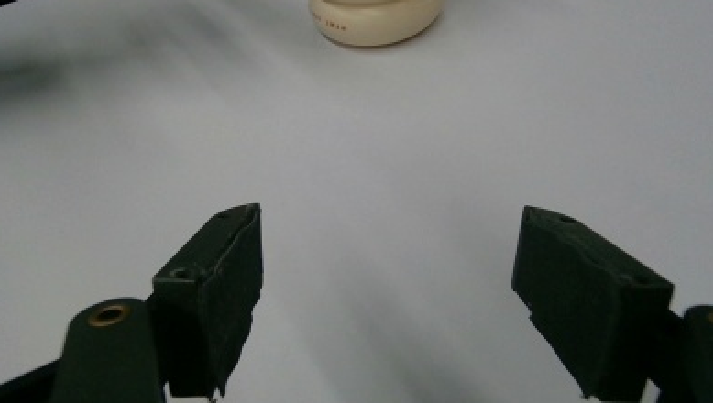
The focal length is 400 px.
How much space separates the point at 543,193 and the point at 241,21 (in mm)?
286

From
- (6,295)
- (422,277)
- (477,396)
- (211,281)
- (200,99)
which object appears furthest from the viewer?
(200,99)

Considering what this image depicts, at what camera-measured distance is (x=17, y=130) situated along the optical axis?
29.3cm

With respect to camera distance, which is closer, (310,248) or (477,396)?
(477,396)

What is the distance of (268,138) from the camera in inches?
9.86

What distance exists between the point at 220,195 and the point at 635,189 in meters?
0.22

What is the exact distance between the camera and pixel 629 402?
2.91 inches

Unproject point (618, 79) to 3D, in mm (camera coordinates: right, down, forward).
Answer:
(158, -74, 241)

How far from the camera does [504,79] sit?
0.25 m

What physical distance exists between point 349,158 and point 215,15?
22.5cm

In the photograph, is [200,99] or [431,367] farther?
[200,99]

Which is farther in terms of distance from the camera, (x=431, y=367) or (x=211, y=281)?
(x=431, y=367)

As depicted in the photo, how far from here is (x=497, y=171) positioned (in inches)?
8.35

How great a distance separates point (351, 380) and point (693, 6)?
33.2 centimetres

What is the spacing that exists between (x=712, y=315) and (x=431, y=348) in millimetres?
110

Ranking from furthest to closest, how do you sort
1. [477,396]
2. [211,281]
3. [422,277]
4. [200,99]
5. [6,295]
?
1. [200,99]
2. [6,295]
3. [422,277]
4. [477,396]
5. [211,281]

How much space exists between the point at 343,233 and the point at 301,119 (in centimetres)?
9.3

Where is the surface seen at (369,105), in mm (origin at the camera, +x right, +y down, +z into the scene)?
(8, -62, 256)

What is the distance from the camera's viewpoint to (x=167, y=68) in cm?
31.5

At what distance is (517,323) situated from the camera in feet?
0.54

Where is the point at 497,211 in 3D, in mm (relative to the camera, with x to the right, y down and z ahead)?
(69, 5, 197)

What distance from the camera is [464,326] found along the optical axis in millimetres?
167

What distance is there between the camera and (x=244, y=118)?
26.6 centimetres
